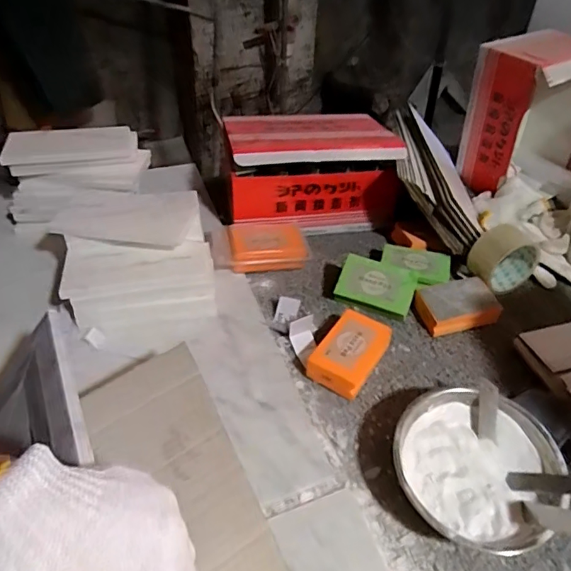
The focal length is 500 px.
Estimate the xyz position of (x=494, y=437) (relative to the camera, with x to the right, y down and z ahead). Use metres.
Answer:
(0.199, 0.144, 0.470)

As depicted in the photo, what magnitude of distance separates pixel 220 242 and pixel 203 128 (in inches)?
60.51

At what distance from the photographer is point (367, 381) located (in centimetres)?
55.2

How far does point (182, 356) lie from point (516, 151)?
734 millimetres

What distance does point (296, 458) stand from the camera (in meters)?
0.478

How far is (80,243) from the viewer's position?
1.987 feet

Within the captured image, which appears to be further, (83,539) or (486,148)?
(486,148)

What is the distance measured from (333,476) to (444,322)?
0.226 meters

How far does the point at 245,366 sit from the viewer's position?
0.561m

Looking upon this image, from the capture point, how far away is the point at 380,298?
1.989ft

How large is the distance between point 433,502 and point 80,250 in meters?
0.459

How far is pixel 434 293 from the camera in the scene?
61.1 centimetres

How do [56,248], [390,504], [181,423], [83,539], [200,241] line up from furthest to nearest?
[56,248], [200,241], [390,504], [181,423], [83,539]

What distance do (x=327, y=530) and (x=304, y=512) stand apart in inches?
0.96

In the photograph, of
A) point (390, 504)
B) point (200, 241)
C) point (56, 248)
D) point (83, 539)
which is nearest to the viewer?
point (83, 539)

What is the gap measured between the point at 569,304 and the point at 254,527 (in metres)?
0.512

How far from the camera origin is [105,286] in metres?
0.579

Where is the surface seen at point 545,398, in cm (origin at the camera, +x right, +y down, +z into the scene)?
(26.7, 11.5, 49.8)

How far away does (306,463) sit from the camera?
0.476 m

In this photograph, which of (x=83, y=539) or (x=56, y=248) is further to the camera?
(x=56, y=248)

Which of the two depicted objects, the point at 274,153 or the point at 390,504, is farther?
the point at 274,153

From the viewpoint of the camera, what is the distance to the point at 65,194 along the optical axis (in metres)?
0.712

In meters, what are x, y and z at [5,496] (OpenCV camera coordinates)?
(-0.112, 0.084, 0.227)
